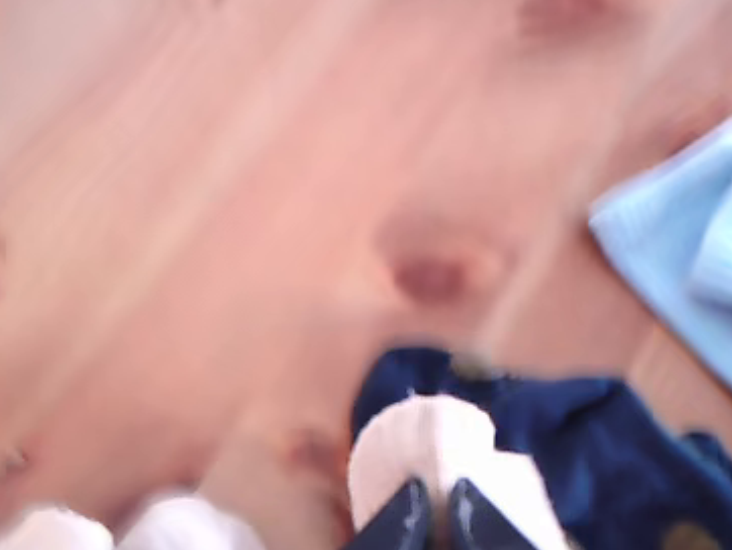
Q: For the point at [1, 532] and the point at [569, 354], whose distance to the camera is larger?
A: The point at [569, 354].
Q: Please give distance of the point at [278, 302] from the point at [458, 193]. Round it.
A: 0.07 m.
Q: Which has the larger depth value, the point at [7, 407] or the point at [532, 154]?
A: The point at [532, 154].
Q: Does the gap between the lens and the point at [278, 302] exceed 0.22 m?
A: Yes.
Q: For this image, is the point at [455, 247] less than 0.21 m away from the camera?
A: No.
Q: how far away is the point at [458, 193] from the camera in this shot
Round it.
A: 0.30 m.
